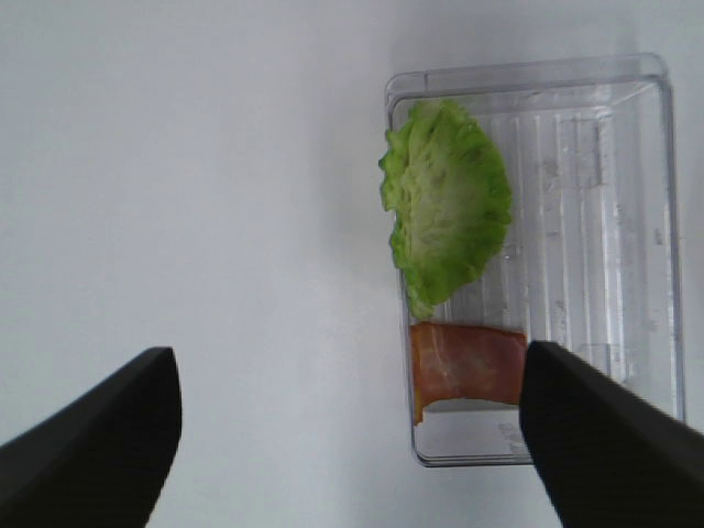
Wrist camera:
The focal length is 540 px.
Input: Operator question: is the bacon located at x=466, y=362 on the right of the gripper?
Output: yes
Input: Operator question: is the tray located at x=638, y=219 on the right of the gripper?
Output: yes
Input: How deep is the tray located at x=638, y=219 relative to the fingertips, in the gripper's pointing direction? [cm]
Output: about 18.9 centimetres
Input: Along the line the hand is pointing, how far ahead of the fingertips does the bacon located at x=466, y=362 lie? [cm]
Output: about 16.6 centimetres
